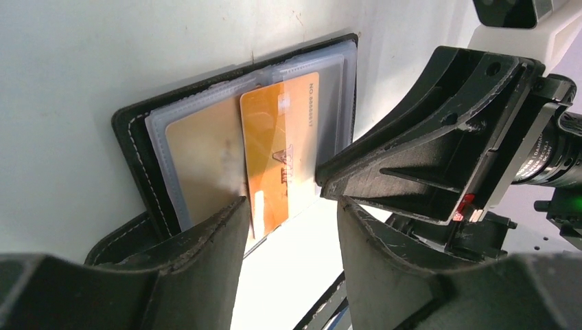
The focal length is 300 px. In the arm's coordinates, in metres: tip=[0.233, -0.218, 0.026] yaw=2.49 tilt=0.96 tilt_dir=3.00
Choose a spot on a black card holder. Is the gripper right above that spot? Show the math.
Black card holder: at (127, 120)
Going straight down, the gripper lands at: (264, 190)
Offset right in the image: about -0.058 m
Offset up in the image: about 0.054 m
Image right, in the arm's axes = (cos(yaw), sin(yaw)) = (cos(2.49), sin(2.49)) = (-0.795, 0.606)
Image up, in the arm's axes = (-sin(yaw), cos(yaw)) = (-0.606, -0.795)
Move = offset right * image right + offset up * image up = -0.058 * (-0.795, 0.606) + 0.054 * (-0.606, -0.795) = (0.013, -0.078) m
New position = tip + move = (0.233, -0.218) + (0.013, -0.078) = (0.246, -0.296) m
Distance to move = sqrt(0.013^2 + (-0.078)^2) = 0.079 m
Lined up (within 0.02 m)? 0.079 >= 0.02, so no
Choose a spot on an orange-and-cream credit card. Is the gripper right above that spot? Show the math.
Orange-and-cream credit card: at (279, 106)
Going straight down, the gripper lands at: (264, 190)
Offset right in the image: about 0.012 m
Offset up in the image: about 0.043 m
Image right, in the arm's axes = (cos(yaw), sin(yaw)) = (cos(2.49), sin(2.49)) = (-0.795, 0.606)
Image up, in the arm's axes = (-sin(yaw), cos(yaw)) = (-0.606, -0.795)
Move = offset right * image right + offset up * image up = 0.012 * (-0.795, 0.606) + 0.043 * (-0.606, -0.795) = (-0.036, -0.027) m
New position = tip + move = (0.233, -0.218) + (-0.036, -0.027) = (0.197, -0.245) m
Distance to move = sqrt((-0.036)^2 + (-0.027)^2) = 0.045 m
Lined up (within 0.02 m)? 0.045 >= 0.02, so no
